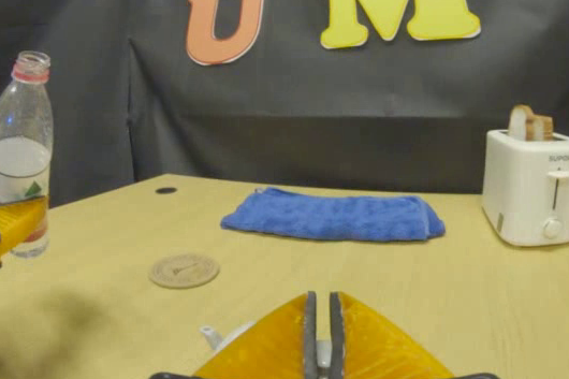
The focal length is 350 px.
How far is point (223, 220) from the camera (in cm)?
58.2
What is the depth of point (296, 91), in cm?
88.2
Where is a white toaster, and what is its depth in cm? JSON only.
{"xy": [534, 187], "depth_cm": 41.7}
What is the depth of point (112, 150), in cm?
124.1
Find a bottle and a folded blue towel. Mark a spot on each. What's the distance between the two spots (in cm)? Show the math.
Bottle: at (19, 157), depth ≈ 18.6 cm
Folded blue towel: at (332, 217), depth ≈ 57.2 cm
Gap across the image ≈ 25.6 cm
Depth gap = 57.2 − 18.6 = 38.6 cm
Total distance = √(gap across the image² + depth gap²) = √(25.6² + 38.6²) = 46.3 cm
